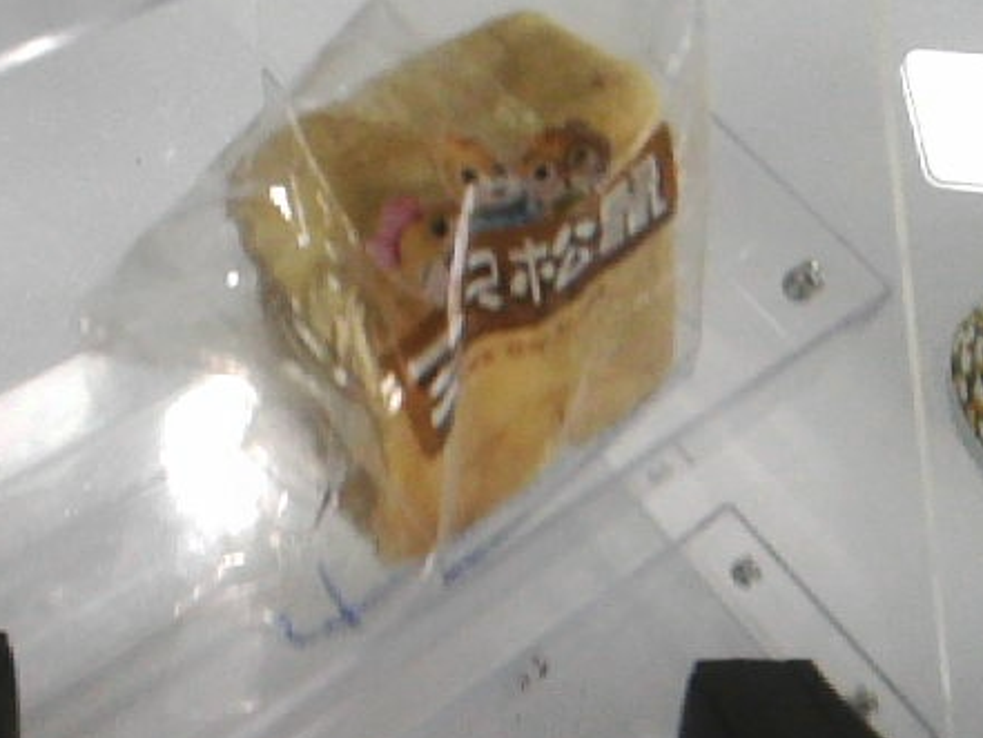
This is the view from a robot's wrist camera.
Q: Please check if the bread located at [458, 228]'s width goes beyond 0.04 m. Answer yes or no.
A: Yes
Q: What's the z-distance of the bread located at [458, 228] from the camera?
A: Around 157 mm.
